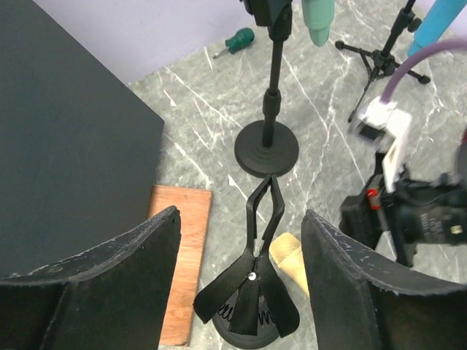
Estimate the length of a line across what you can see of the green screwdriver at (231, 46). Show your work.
Physical size ≈ 7.8 cm
Opposite edges: (221, 55), (252, 31)
Apparent size = √((252 − 221)² + (55 − 31)²) = 39 px
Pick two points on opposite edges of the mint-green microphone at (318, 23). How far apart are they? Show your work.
Physical size ≈ 2.7 cm
Opposite edges: (305, 23), (330, 23)
Apparent size = 330 − 305 = 25 px
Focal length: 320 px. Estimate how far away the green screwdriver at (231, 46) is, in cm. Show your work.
Depth = focal length × physical size / apparent size = 320 × 7.8 / 39 = 64.0 cm
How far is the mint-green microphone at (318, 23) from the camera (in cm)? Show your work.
Depth = focal length × physical size / apparent size = 320 × 2.7 / 25 = 34.6 cm
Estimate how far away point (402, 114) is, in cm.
27.1
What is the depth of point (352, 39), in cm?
67.0
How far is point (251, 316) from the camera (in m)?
0.151
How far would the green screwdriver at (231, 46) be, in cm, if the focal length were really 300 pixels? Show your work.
Depth = focal length × physical size / apparent size = 300 × 7.8 / 39 = 60.0 cm
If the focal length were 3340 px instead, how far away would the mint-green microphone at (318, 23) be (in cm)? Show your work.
Depth = focal length × physical size / apparent size = 3340 × 2.7 / 25 = 360.7 cm
